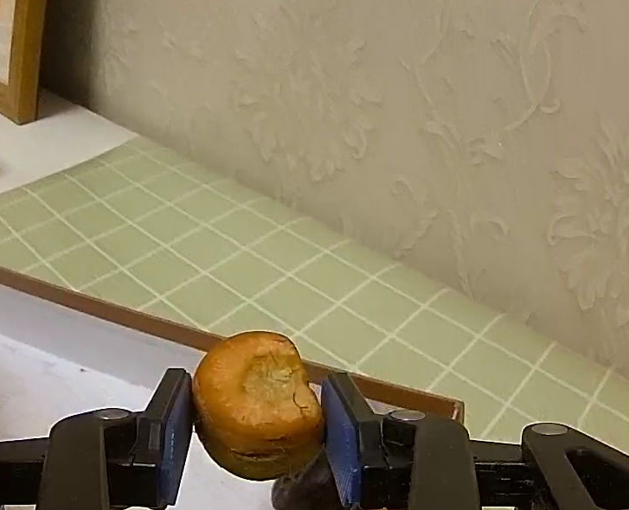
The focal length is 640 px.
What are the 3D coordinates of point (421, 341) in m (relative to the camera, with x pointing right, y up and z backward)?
(0.060, -0.048, -0.353)

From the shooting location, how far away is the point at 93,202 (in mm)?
438

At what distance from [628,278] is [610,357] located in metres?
0.054

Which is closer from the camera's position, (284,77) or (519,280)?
(519,280)

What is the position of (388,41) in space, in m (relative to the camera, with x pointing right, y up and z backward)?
(0.050, 0.137, -0.401)

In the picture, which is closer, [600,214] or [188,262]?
[600,214]

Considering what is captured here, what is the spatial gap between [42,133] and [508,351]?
447mm

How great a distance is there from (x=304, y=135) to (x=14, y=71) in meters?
0.305

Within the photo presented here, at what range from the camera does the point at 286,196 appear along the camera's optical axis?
506mm

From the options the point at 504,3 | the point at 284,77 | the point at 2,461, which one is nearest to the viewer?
the point at 2,461

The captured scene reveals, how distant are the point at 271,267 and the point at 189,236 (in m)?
0.061

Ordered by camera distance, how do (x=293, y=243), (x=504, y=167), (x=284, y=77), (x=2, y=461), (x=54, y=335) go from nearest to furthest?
(x=2, y=461)
(x=54, y=335)
(x=504, y=167)
(x=293, y=243)
(x=284, y=77)

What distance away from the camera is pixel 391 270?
1.328 ft

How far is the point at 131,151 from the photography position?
0.510 metres

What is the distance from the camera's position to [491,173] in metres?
0.390

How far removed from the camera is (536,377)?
337mm

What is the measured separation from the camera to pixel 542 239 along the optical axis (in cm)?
38.1

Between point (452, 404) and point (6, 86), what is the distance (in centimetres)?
53.3

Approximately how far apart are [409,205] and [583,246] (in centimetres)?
12.5

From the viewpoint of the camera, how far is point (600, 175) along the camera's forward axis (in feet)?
1.125

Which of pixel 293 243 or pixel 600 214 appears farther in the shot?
pixel 293 243

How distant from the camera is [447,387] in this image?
0.327 metres

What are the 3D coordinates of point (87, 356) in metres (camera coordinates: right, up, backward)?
(-0.111, -0.051, -0.303)
